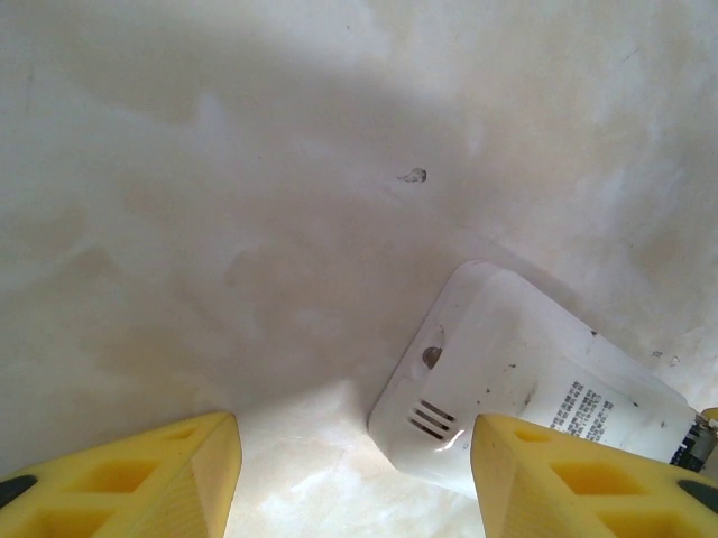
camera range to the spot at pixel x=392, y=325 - 10.4 cm.
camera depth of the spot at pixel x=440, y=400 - 10.3 cm.
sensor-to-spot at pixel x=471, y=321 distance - 10.4 cm.
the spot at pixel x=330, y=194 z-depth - 8.8 cm.
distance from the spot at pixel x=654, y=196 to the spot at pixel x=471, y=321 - 8.4 cm.
